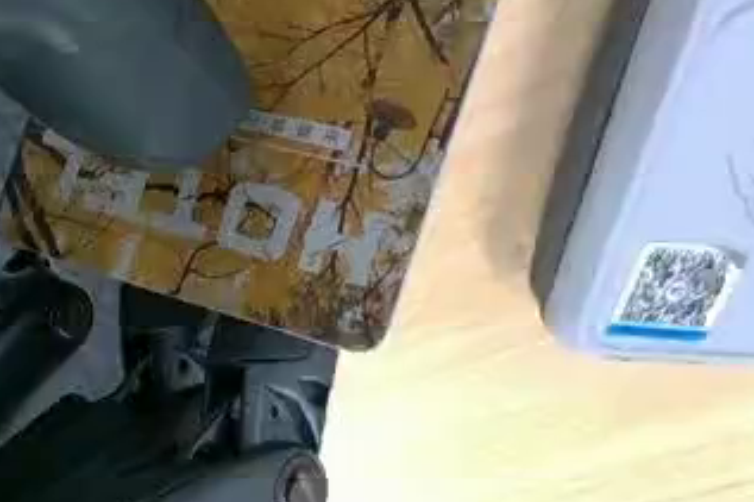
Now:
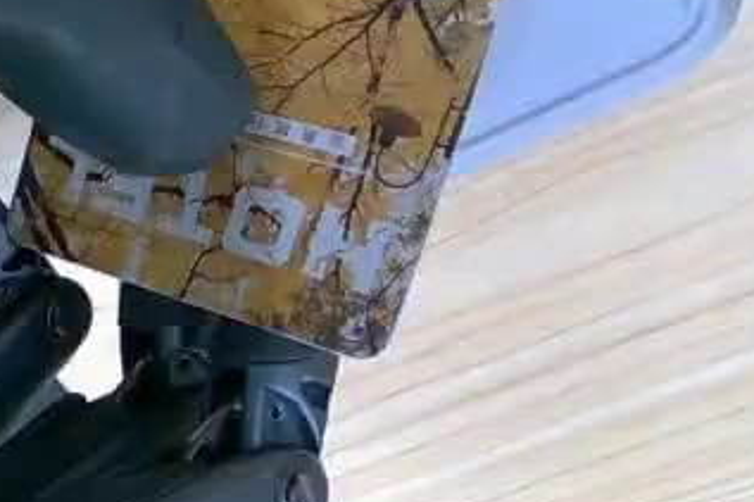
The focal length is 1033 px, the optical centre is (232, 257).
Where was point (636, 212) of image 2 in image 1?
[691, 416]
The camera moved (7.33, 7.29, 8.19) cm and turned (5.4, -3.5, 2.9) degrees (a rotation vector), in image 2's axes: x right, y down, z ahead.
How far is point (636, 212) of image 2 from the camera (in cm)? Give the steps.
Match in image 1: (691, 416)
Lens distortion: small
Without the rotation = (691, 416) rotated by (-5.4, 3.5, -2.9) degrees = (789, 497)
Disparity in y = 497 - 212 = 285 px
Pixels from centre = 497 - 257 = 240 px
Depth = (focal length · move down - pixels from centre · move ahead) / disparity = (1033 · 7.29 - 240 · 8.19) / 285 = (7530.57 - 1965.6) / 285 = 5564.97 / 285 = 19.5 cm
